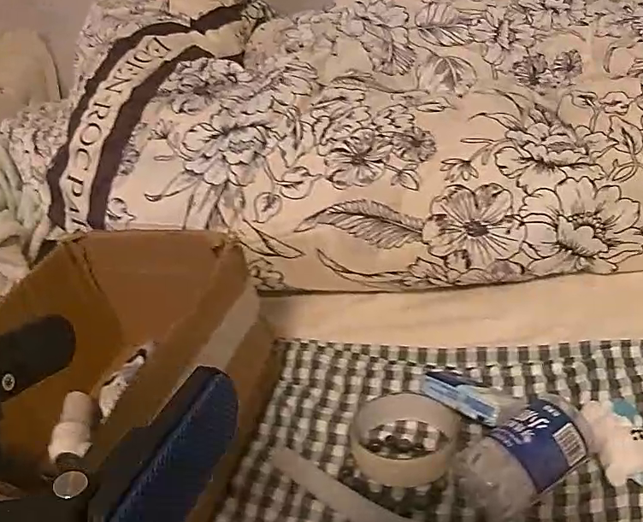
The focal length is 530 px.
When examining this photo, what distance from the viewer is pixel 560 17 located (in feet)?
2.076

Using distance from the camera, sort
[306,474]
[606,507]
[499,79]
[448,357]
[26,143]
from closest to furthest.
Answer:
[606,507] → [306,474] → [448,357] → [499,79] → [26,143]

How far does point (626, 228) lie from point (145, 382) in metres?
0.458

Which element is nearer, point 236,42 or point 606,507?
point 606,507

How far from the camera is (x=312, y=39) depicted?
2.342 ft

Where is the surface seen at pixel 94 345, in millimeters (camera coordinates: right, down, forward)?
(-255, 94, 542)

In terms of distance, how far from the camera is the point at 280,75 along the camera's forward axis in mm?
634

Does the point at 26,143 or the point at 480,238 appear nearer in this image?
the point at 480,238

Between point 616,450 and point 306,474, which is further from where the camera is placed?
point 306,474

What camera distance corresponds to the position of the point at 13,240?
2.531 feet

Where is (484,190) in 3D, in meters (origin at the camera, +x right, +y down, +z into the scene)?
(0.164, -0.071, 0.513)

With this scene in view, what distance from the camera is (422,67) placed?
0.660 meters

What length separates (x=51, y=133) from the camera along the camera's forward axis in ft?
2.319

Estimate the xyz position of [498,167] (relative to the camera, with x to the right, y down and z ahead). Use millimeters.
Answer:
(181, -97, 517)

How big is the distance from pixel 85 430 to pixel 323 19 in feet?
2.059

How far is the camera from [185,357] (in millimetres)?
355

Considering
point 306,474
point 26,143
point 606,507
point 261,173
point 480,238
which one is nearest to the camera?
point 606,507

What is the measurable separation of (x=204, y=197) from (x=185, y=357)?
0.883 feet

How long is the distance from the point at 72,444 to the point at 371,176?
1.298 feet

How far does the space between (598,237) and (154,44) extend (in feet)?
2.116

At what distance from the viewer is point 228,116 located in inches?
24.06

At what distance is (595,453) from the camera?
0.317m

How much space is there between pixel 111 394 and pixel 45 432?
0.301 feet
